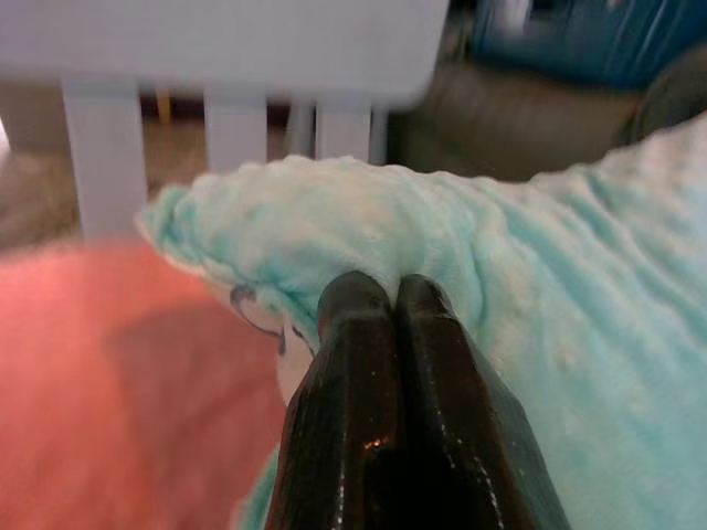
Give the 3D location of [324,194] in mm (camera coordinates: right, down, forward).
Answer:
(-10, -20, 127)

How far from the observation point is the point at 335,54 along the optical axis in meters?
0.355

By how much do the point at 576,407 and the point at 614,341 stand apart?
2.8 cm

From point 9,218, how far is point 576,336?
1.209 metres

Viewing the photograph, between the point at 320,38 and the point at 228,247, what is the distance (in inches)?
10.80

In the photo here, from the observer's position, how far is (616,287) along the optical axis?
0.138 meters

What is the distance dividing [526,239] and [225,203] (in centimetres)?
9.7

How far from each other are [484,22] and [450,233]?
1.160 m

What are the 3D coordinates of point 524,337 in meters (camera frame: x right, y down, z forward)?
(0.043, 0.018, 0.116)

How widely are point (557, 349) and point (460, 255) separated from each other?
35 mm

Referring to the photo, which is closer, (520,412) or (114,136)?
(520,412)

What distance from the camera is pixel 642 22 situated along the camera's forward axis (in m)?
0.698

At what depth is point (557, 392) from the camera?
0.107 metres

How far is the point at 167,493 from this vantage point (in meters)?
0.169

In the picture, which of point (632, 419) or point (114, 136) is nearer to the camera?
point (632, 419)

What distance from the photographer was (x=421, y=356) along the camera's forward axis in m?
0.069

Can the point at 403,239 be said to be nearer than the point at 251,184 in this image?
Yes

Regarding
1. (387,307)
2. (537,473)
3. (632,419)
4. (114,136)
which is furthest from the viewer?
(114,136)

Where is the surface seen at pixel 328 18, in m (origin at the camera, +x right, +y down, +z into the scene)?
(-0.022, -0.191, 0.343)

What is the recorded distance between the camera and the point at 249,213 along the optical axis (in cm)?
13.3

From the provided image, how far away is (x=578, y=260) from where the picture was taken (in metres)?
0.141

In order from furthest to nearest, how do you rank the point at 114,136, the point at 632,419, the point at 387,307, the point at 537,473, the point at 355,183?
the point at 114,136, the point at 355,183, the point at 632,419, the point at 387,307, the point at 537,473

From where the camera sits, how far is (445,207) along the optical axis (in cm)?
13.9
